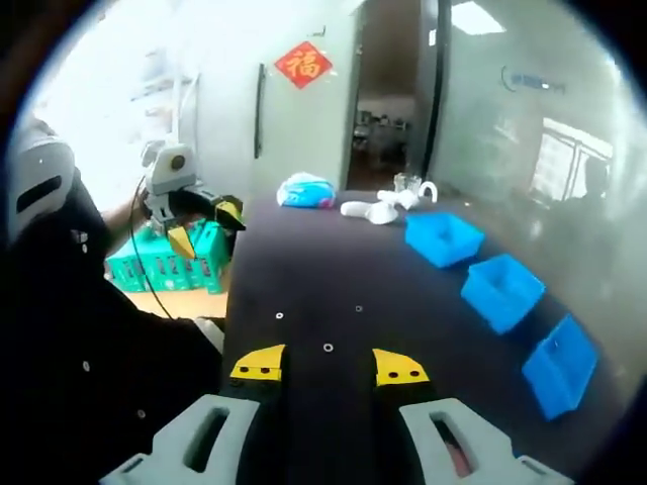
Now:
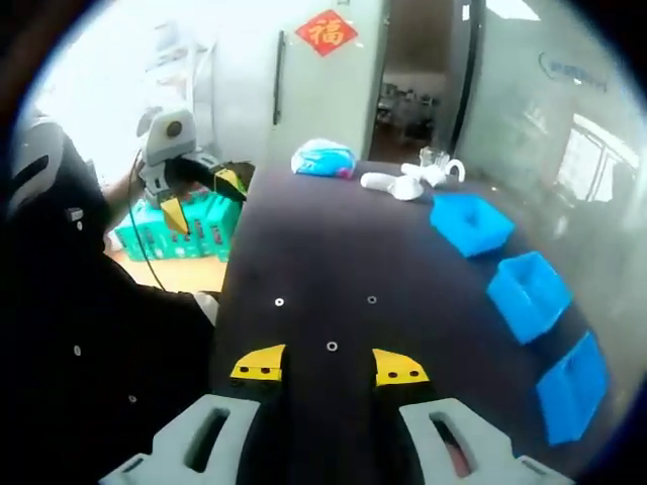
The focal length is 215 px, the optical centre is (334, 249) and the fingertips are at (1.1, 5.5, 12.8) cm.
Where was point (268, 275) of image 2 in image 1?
[266, 290]
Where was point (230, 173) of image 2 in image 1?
[230, 205]
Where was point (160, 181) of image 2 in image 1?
[165, 210]
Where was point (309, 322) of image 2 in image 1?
[305, 326]
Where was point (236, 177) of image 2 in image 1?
[235, 209]
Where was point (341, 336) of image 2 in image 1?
[337, 338]
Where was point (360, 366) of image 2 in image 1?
[359, 366]
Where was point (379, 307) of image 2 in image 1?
[367, 314]
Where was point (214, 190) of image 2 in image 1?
[215, 221]
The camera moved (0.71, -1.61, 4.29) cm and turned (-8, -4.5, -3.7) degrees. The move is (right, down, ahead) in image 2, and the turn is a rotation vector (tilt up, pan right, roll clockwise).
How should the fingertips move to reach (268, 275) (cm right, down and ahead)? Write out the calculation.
In image 1: (266, 290)
Lens distortion: too large to triangulate
Depth by eye ≈ 25.3 cm
Right of the camera ≈ -8.1 cm
Down from the camera ≈ 3.2 cm
Offset = (right, down, depth) − fingertips = (-8.1, 3.2, 25.3) − (1.1, 5.5, 12.8) = (-9.2, -2.3, 12.5) cm
If I closed now, would that point be between the fingertips? no
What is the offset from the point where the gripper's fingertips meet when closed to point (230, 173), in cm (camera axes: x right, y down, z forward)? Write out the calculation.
In image 1: (230, 205)
Lens distortion: too large to triangulate
Depth by eye ≈ 22.4 cm
Right of the camera ≈ -12.4 cm
Down from the camera ≈ -9.1 cm
Offset = (right, down, depth) − fingertips = (-12.4, -9.1, 22.4) − (1.1, 5.5, 12.8) = (-13.5, -14.6, 9.6) cm
If I closed now, would that point be between the fingertips? no
